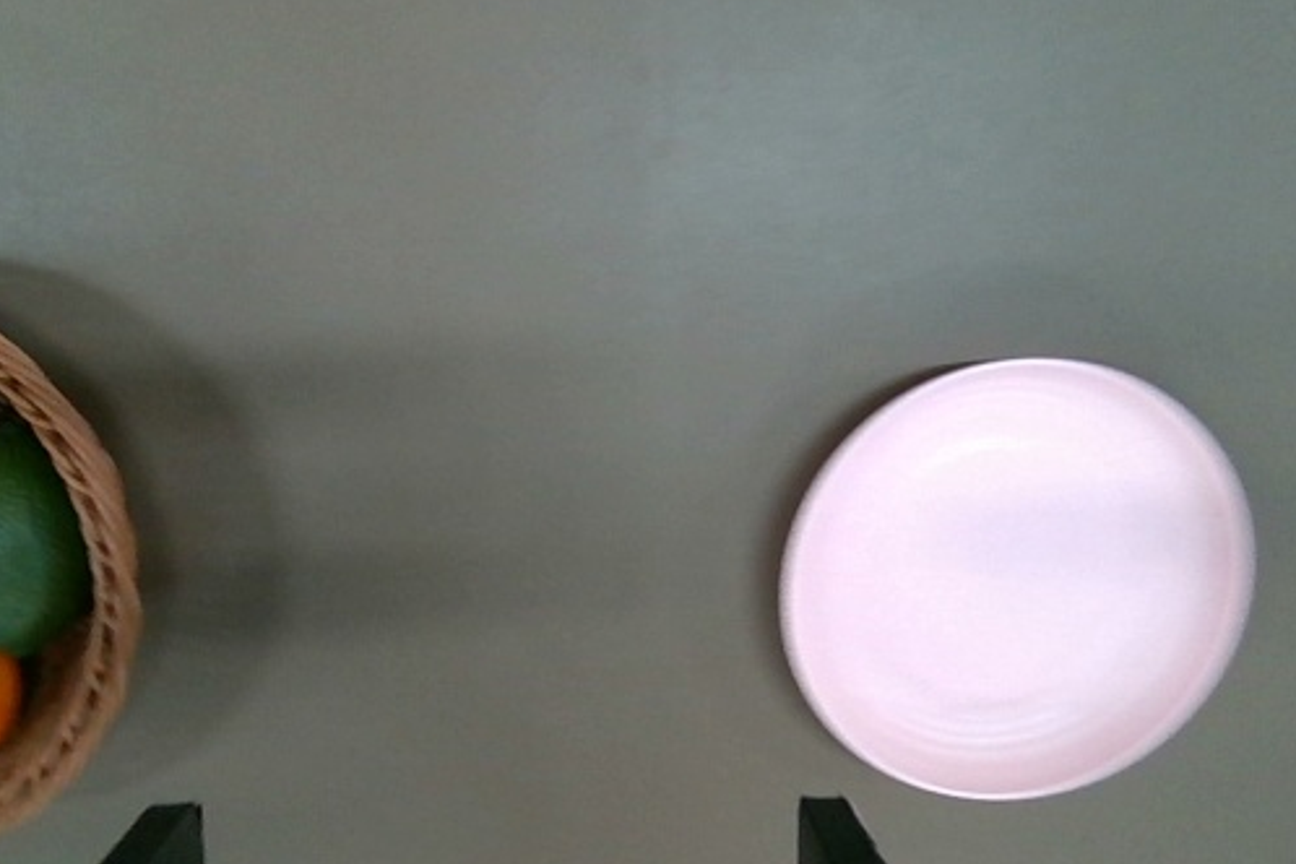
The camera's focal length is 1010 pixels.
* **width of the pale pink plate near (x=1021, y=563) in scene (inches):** 8.0
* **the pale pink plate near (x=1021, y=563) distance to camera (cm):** 44.2
